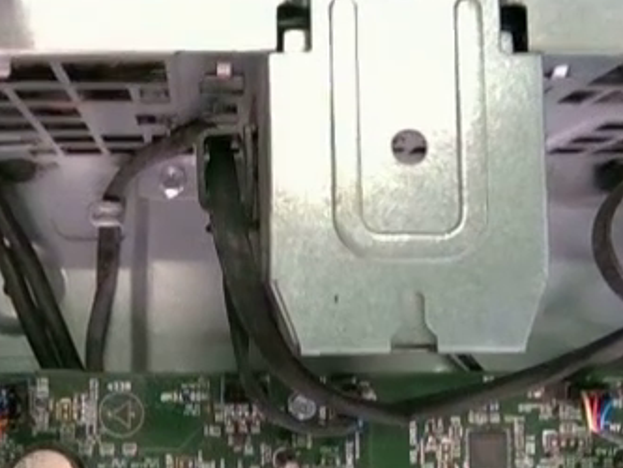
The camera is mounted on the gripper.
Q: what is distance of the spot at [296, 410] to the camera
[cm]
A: 20.5 cm
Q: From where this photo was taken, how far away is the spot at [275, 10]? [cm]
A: 13.5 cm
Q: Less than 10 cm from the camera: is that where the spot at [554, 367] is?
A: No
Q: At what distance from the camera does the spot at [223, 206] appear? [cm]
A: 14.2 cm
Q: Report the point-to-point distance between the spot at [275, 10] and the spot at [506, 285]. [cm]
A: 6.3 cm
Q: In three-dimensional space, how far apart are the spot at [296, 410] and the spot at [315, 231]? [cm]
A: 9.1 cm
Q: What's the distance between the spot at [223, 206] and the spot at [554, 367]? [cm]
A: 11.2 cm
